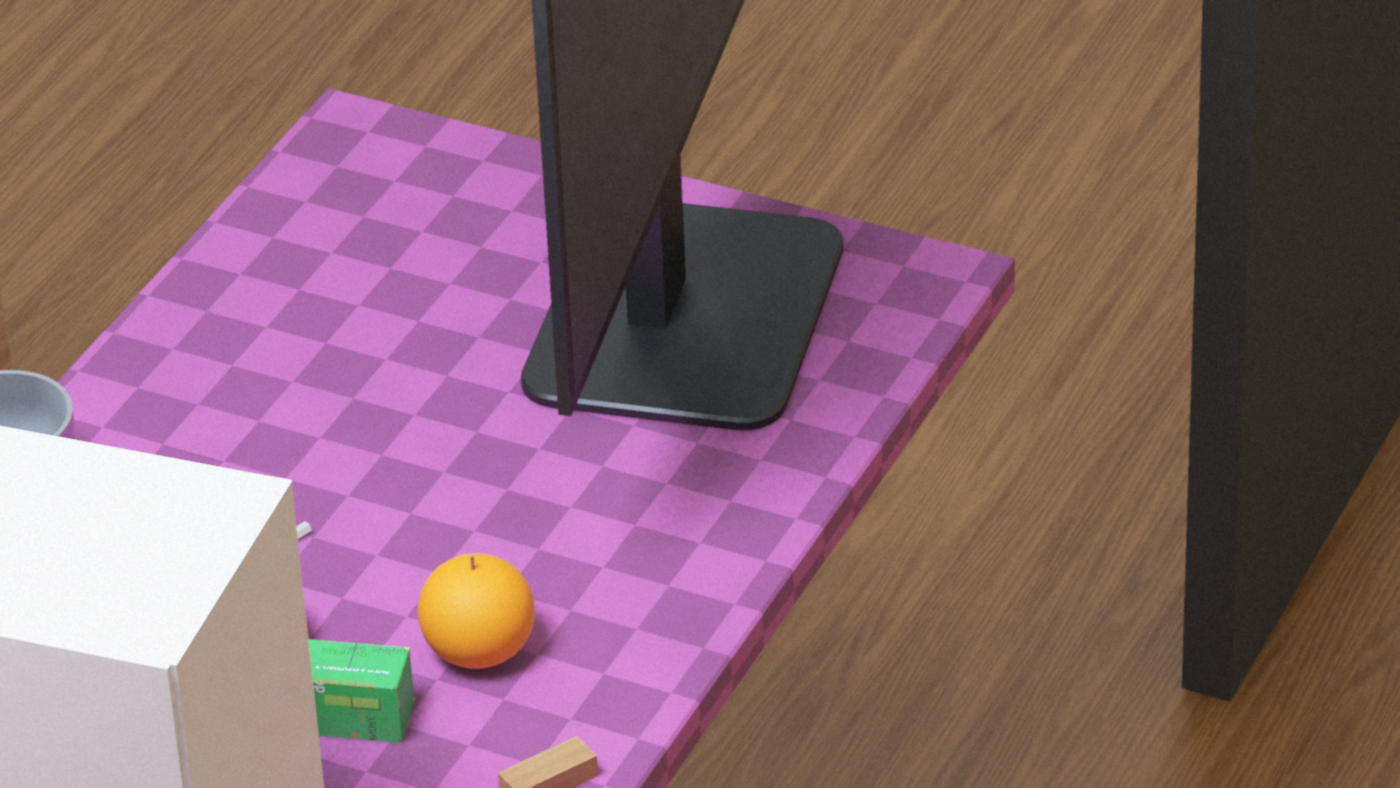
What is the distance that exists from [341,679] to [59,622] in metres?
0.346

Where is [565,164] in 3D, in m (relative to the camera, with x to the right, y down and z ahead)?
(-0.076, -0.130, 2.905)

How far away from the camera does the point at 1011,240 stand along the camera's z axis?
4.833 metres

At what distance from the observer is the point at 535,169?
11.229 ft

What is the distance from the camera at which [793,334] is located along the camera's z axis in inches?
128.04

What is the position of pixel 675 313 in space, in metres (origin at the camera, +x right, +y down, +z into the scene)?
(-0.016, -0.051, 3.274)

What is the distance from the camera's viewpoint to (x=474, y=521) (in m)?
3.131

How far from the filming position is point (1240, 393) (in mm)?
4101

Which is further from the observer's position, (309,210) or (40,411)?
(309,210)

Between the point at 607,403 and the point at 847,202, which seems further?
the point at 847,202

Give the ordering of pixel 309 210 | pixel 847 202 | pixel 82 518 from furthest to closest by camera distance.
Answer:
pixel 847 202
pixel 309 210
pixel 82 518

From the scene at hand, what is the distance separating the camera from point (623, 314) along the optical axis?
10.745 feet

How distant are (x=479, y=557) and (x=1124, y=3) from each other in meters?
2.261

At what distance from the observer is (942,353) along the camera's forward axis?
324.8 cm

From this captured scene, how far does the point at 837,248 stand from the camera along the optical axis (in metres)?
3.324

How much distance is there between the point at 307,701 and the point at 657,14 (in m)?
0.524

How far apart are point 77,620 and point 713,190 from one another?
0.868 metres

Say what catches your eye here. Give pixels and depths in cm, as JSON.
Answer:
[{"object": "monitor", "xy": [629, 220], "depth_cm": 308.0}]
